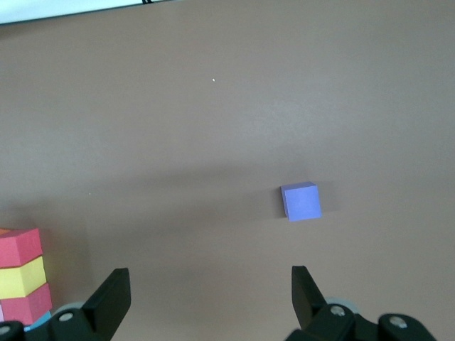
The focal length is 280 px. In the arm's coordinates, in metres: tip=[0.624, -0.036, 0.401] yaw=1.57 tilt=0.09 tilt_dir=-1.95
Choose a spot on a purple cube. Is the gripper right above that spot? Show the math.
Purple cube: at (301, 197)
Spot straight below the gripper: (238, 184)
Offset right in the image ~ 0.116 m
Offset up in the image ~ -0.017 m
Image right, in the arm's axes = (cos(yaw), sin(yaw)) = (cos(1.57), sin(1.57)) = (0.001, 1.000)
Image up, in the arm's axes = (-sin(yaw), cos(yaw)) = (-1.000, 0.001)
Move = offset right * image right + offset up * image up = 0.116 * (0.001, 1.000) + (-0.017) * (-1.000, 0.001) = (0.017, 0.116) m
Target = tip + move = (0.624, -0.036) + (0.017, 0.116) = (0.641, 0.080) m
Length of the move = sqrt(0.017**2 + 0.116**2) = 0.117 m
Lined up (within 0.02 m)? 0.117 >= 0.02, so no
